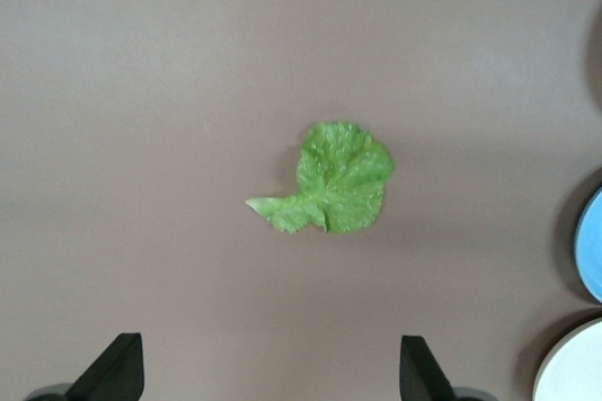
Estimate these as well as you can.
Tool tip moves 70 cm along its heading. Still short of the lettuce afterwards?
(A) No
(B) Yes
(A) No
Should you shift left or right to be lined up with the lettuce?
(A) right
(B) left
(A) right
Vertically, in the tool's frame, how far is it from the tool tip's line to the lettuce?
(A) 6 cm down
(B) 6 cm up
(B) 6 cm up
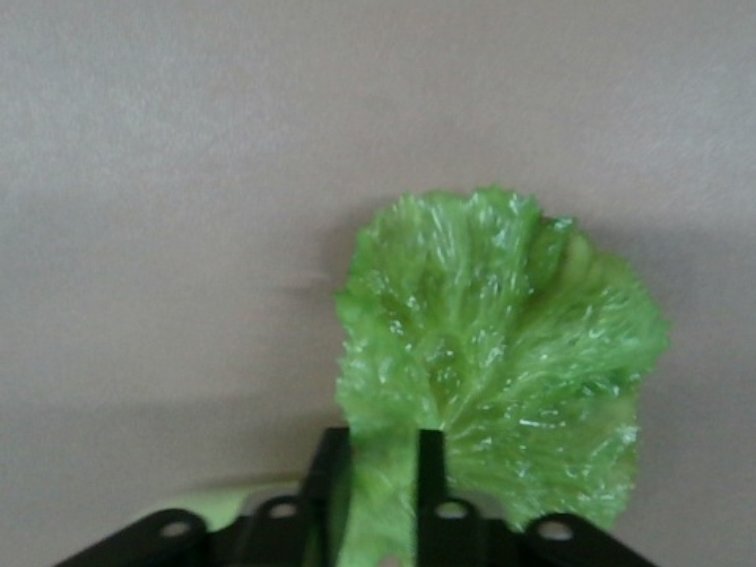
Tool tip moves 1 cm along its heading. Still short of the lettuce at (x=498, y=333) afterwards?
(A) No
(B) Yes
(B) Yes
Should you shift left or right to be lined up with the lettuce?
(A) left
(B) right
(B) right
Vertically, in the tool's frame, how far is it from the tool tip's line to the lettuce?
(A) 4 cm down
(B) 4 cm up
(B) 4 cm up
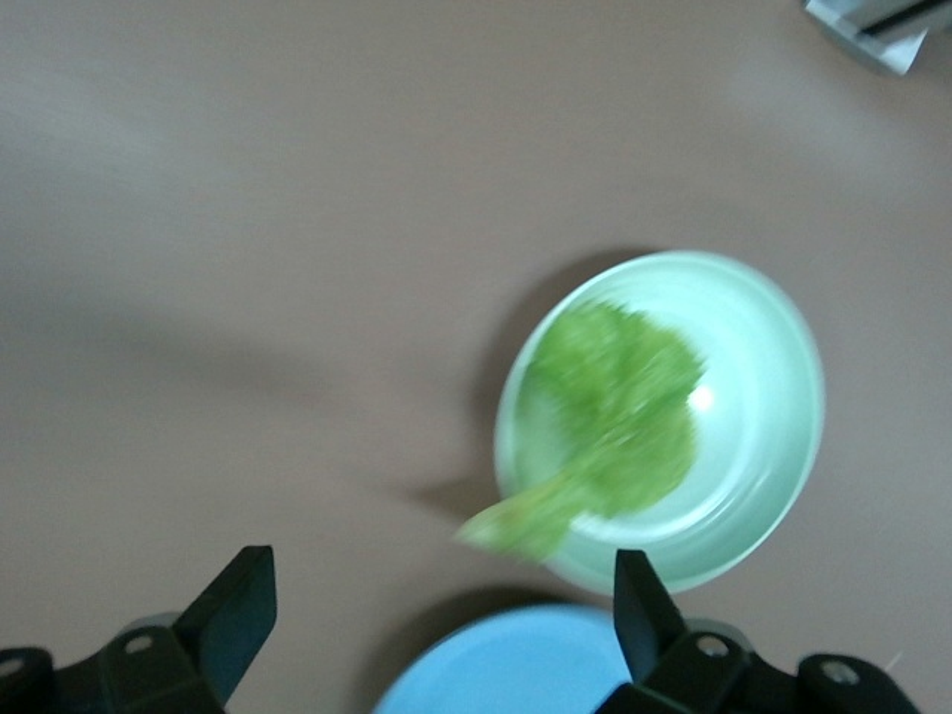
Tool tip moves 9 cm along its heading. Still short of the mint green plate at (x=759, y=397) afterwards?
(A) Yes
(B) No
(A) Yes
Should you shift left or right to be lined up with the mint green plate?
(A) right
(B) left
(A) right
